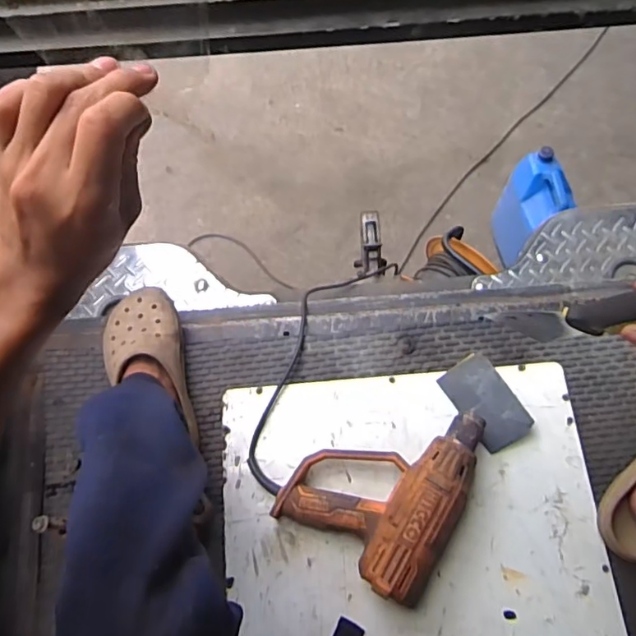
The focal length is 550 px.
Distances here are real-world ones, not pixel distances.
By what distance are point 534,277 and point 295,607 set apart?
650 millimetres

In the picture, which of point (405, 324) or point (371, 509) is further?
point (405, 324)

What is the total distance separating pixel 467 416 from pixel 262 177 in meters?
1.500

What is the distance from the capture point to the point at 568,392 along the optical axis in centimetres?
73.3

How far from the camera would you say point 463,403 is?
28.28 inches

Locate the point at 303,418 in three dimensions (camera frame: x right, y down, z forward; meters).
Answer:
(-0.019, 0.135, 0.732)

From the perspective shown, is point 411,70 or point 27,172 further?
point 411,70

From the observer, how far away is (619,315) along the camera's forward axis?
0.367 metres

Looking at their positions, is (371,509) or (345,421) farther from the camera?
(345,421)

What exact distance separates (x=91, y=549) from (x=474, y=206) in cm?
171.8

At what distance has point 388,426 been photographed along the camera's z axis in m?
0.719

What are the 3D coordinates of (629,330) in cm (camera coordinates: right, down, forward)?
(19.7, 0.8, 34.5)

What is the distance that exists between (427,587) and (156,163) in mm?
1792

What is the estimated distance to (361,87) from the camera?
2.104m

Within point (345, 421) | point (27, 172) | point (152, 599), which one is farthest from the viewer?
point (345, 421)

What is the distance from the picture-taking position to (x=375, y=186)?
1895 mm

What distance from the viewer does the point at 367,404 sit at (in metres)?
0.731

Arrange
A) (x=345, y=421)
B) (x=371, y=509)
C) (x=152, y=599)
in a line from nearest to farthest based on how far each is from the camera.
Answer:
(x=152, y=599), (x=371, y=509), (x=345, y=421)

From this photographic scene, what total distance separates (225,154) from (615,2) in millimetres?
1854

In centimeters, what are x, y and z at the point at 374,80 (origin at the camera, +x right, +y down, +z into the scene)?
(21.8, -91.8, 211.5)

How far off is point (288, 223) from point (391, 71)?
79.9cm

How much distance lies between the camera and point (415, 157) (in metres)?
1.920

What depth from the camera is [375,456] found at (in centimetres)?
67.5
